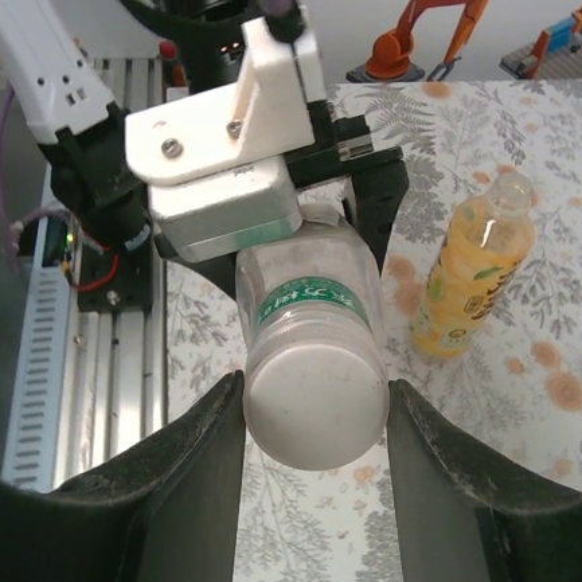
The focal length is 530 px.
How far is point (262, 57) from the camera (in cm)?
12.9
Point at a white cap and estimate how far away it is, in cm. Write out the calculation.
Pixel: (317, 382)
Endpoints: (315, 320), (315, 469)
Apparent size = 469 − 320 = 149 px
True size ≈ 4.1 cm
Distance = focal length × true size ÷ apparent size = 530 × 4.1 ÷ 149 = 14.6 cm
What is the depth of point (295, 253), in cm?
20.2
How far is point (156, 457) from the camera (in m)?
0.087
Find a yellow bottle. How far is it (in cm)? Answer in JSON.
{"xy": [491, 231], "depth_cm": 37.1}
